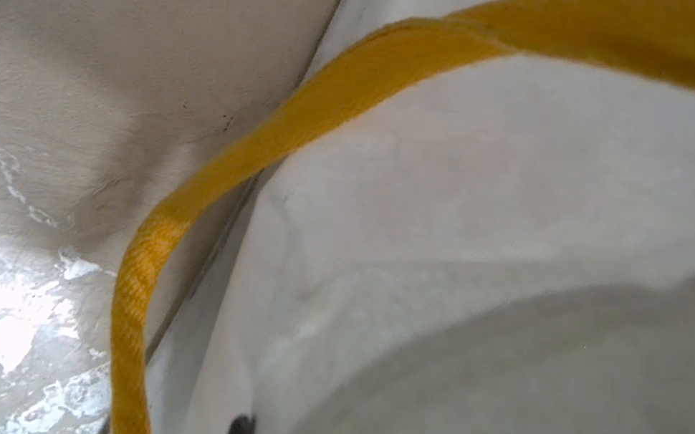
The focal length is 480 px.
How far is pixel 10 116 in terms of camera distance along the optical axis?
138mm

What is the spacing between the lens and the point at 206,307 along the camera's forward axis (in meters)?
0.21

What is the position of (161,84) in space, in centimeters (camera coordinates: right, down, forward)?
(-6.9, -4.6, 16.6)

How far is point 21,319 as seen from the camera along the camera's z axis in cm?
16.7

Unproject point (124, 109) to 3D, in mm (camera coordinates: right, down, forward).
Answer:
(-81, -36, 160)

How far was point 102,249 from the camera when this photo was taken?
177 mm

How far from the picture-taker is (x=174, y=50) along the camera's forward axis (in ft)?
0.54

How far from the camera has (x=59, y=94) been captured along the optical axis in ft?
0.47

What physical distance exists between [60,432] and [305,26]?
0.617 ft

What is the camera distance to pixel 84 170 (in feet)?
0.53

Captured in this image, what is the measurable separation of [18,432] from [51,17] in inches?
5.91

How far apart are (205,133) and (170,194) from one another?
0.088ft

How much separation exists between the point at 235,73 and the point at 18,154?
83 mm

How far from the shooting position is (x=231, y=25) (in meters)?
0.17

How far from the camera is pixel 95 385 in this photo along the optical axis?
0.652 feet

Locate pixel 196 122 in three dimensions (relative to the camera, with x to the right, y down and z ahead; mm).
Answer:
(-60, -35, 181)
